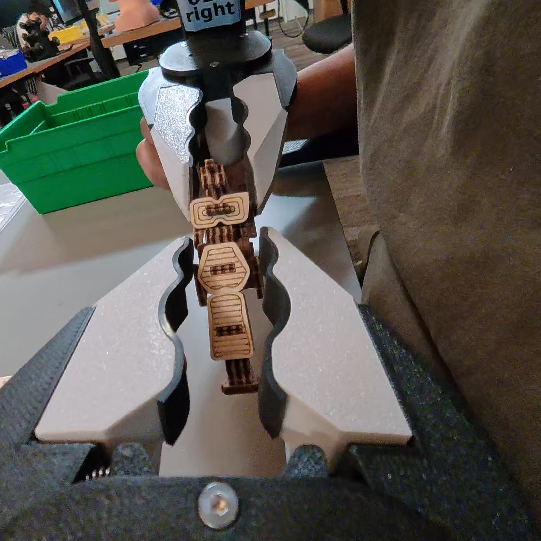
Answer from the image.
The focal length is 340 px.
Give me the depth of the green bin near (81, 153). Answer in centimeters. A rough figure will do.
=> approx. 39 cm
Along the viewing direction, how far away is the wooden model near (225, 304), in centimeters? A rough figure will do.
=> approx. 13 cm
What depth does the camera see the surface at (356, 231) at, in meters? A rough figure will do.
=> approx. 1.40 m
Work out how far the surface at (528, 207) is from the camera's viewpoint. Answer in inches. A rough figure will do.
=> approx. 4 in
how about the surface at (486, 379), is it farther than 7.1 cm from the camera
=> yes
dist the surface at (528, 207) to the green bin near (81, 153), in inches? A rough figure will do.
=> approx. 17 in
